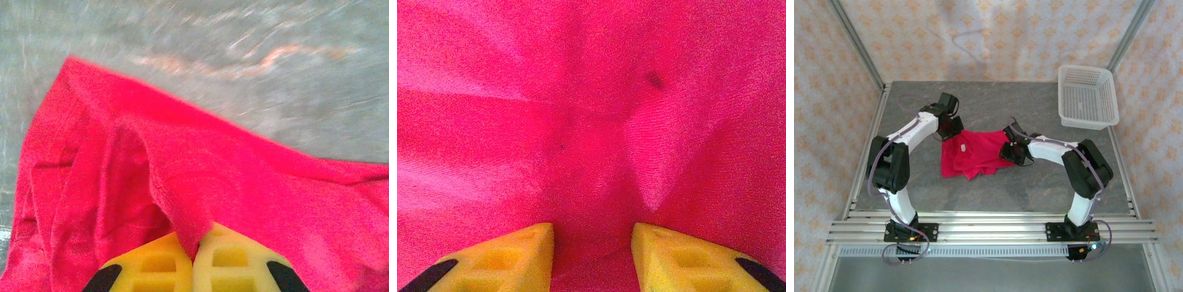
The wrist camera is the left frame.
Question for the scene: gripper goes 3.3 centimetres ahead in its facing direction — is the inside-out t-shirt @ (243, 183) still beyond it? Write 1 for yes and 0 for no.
1
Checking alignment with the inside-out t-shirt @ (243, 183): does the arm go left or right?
Right.
